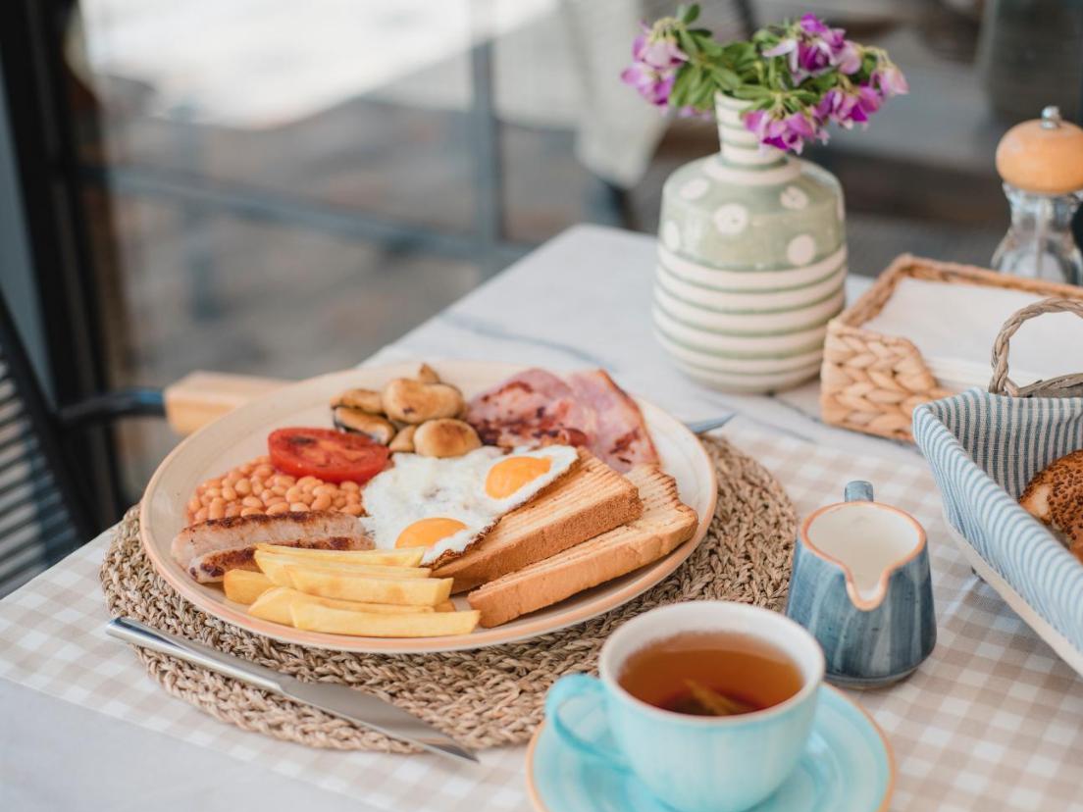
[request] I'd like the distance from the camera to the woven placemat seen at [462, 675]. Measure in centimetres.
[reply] Estimated at 94.4 cm.
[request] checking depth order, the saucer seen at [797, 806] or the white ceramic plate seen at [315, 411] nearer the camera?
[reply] It's the saucer.
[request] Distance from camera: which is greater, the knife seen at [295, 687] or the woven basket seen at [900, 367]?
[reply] It's the woven basket.
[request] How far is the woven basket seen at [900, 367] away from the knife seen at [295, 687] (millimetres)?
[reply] Around 403 mm.
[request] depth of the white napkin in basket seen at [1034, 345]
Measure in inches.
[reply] About 45.1 in from the camera.
